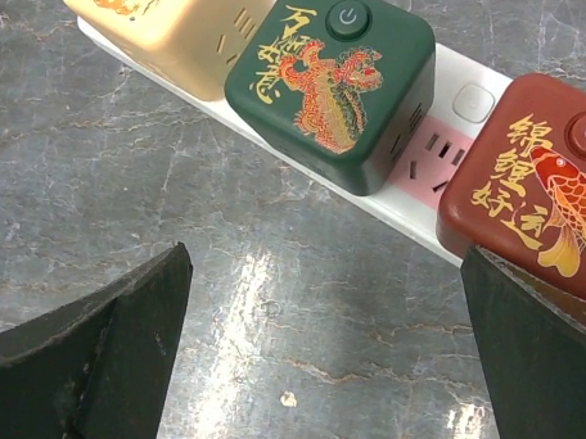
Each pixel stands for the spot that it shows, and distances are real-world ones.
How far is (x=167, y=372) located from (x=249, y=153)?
0.142 metres

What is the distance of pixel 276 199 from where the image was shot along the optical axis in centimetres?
24.9

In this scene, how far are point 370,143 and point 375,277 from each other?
9.4 cm

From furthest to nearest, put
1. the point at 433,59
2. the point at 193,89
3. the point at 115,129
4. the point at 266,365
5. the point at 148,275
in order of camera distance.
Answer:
the point at 115,129 > the point at 266,365 > the point at 193,89 > the point at 433,59 > the point at 148,275

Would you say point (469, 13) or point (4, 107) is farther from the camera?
point (4, 107)

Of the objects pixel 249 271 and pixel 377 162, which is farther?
pixel 249 271

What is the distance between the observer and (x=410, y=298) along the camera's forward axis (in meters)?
0.226

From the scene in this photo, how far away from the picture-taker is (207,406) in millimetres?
241

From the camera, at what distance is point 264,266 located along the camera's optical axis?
245 mm

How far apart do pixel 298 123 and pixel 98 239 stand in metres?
0.155

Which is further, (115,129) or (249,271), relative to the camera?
(115,129)

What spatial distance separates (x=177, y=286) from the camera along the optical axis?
0.472 feet

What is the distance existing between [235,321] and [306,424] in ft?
0.185

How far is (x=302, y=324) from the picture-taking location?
0.775ft

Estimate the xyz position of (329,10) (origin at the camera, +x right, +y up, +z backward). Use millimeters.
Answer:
(12, 69, -161)

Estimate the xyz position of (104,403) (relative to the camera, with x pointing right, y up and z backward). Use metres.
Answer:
(-0.036, -0.035, -0.101)

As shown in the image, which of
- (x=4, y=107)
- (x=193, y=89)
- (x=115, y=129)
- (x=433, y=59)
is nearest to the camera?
(x=433, y=59)

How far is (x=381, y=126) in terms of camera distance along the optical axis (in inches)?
6.04

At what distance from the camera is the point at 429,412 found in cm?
21.7

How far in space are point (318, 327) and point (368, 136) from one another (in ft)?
0.365

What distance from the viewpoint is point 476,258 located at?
0.135m

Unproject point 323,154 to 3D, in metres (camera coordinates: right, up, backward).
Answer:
(0.010, 0.021, -0.158)

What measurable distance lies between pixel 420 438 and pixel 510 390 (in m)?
0.120
